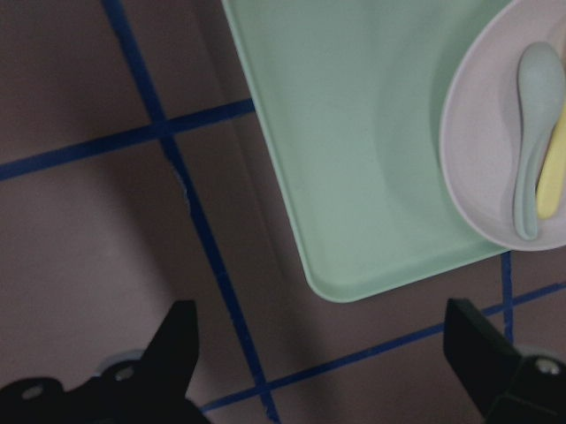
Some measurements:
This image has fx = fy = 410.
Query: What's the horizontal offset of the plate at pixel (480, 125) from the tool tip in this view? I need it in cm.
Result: Around 13.0 cm right.
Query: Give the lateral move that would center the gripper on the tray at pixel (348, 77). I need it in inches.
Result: Close to 1.0 in right.
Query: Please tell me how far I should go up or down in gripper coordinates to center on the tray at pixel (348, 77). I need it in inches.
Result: Go 4.0 in up.
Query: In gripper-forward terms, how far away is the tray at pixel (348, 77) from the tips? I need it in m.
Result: 0.147 m in the pointing direction.
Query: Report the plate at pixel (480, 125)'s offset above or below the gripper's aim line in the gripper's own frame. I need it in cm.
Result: It's 6.9 cm up in the gripper's frame.
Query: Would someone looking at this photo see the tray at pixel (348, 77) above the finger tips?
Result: Yes.
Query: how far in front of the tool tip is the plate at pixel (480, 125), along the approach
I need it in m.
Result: The plate at pixel (480, 125) is 0.177 m ahead.
